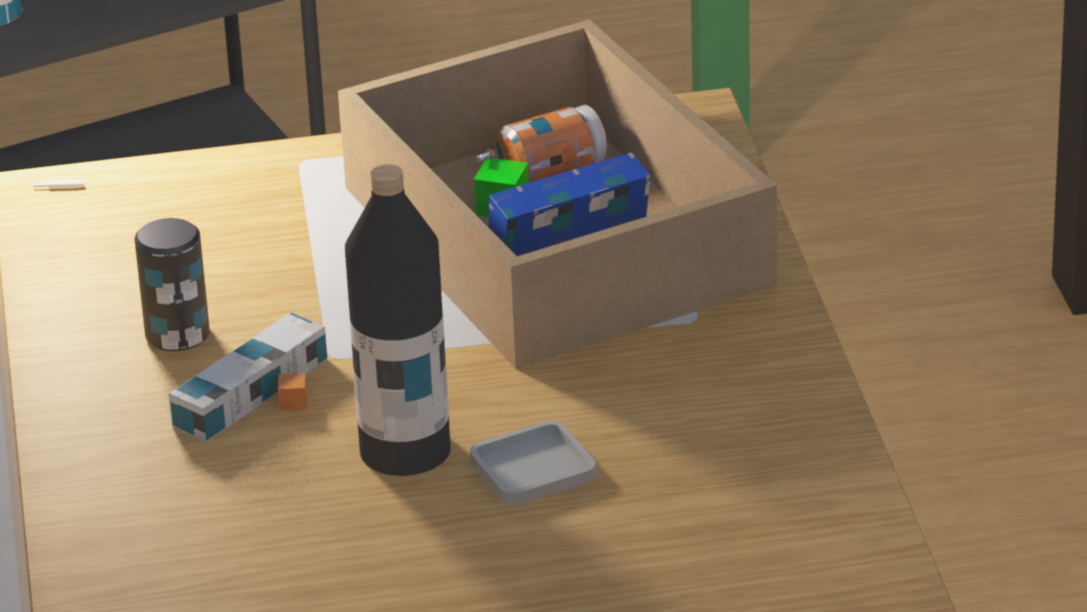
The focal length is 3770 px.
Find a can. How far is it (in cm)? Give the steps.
Pixel: (171, 283)
Opposite edges: (165, 217), (178, 350)
Apparent size = √((178 − 165)² + (350 − 217)²) = 134 px
Actual size ≈ 13.5 cm
Distance = focal length × actual size / apparent size = 3770 × 13.5 / 134 = 379.8 cm
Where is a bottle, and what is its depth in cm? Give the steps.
Pixel: (397, 332)
Opposite edges: (349, 323), (443, 316)
Apparent size = √((443 − 349)² + (323 − 316)²) = 94 px
Actual size ≈ 8.8 cm
Distance = focal length × actual size / apparent size = 3770 × 8.8 / 94 = 352.9 cm
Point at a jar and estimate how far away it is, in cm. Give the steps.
Pixel: (554, 142)
Opposite edges: (501, 159), (603, 129)
Apparent size = √((603 − 501)² + (159 − 129)²) = 106 px
Actual size ≈ 11.3 cm
Distance = focal length × actual size / apparent size = 3770 × 11.3 / 106 = 401.9 cm
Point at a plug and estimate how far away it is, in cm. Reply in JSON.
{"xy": [61, 184], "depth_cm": 404.8}
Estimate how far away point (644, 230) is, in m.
3.726
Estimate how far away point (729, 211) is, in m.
3.766
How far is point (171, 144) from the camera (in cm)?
536.2
